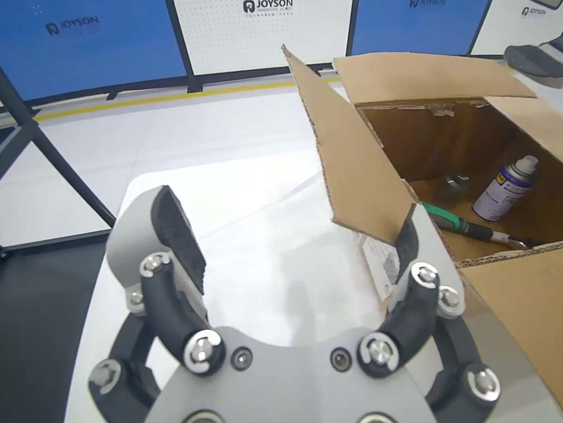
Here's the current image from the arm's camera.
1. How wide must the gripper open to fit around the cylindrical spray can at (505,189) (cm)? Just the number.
4.4
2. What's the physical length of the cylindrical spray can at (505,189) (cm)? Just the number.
11.3
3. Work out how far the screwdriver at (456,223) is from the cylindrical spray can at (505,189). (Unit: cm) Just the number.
7.9
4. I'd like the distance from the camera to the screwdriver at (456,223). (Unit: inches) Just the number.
13.5
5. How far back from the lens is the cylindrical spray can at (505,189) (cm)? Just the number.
31.6
